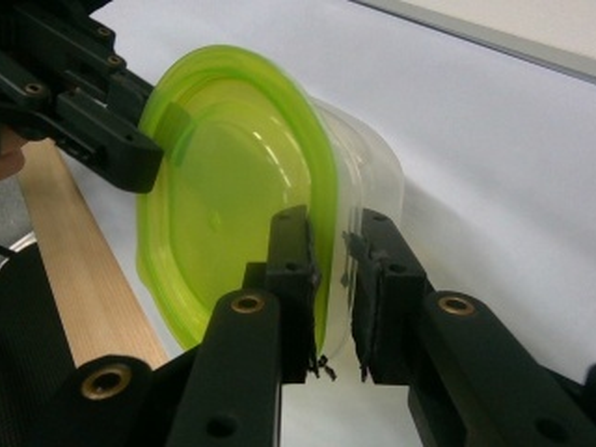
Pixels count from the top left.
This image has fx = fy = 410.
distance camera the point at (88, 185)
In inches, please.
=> about 10.5 inches
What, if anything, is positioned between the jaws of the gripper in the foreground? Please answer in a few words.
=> The edge of a lidded plastic container
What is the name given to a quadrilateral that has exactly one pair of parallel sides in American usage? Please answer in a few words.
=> A trapezoid
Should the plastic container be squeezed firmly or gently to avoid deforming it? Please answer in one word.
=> Gently
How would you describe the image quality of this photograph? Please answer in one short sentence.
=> The image is somewhat soft and grainy, but the main objects are clearly discernible.
